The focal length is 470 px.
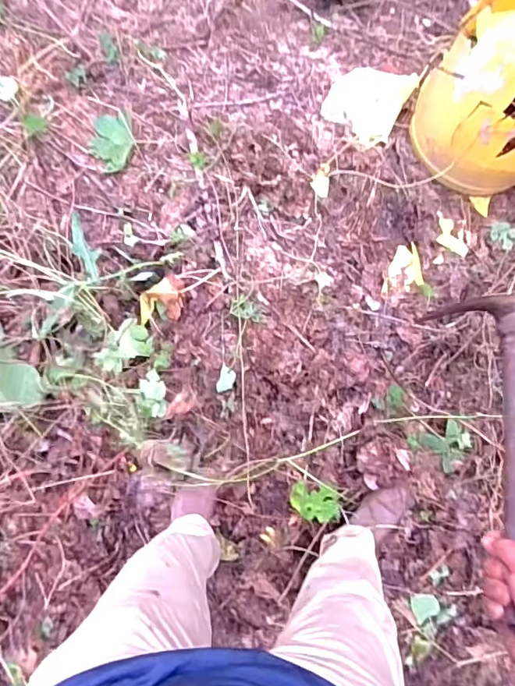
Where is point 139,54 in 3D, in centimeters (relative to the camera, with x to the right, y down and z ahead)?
(-30.9, -75.5, 122.0)

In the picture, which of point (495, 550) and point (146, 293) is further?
point (146, 293)

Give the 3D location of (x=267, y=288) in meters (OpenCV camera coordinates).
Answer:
(0.025, -0.138, 1.189)

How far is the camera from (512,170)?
45.16 inches

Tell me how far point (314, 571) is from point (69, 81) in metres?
1.300

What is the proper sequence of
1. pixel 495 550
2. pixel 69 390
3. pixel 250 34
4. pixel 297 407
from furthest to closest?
pixel 250 34 → pixel 297 407 → pixel 69 390 → pixel 495 550

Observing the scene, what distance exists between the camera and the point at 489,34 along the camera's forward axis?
36.02 inches

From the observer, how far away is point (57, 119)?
3.781 ft

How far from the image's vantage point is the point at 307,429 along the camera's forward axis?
44.21 inches

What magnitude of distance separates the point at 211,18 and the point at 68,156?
0.542m

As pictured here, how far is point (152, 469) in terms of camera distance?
109.3 centimetres

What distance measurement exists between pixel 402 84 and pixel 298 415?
907 millimetres

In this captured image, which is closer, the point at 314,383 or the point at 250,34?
the point at 314,383

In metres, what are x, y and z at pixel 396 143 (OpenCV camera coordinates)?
(0.366, -0.526, 1.232)

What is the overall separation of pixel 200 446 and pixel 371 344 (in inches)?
19.37

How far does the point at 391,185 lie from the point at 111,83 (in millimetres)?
774

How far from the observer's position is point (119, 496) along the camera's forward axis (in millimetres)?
1104

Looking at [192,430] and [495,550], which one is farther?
[192,430]

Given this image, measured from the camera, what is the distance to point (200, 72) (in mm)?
1236

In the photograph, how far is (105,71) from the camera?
3.921ft

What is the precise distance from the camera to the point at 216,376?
1146 millimetres

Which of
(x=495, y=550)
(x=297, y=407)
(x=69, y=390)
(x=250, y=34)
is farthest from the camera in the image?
(x=250, y=34)

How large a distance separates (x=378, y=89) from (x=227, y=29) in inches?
17.09
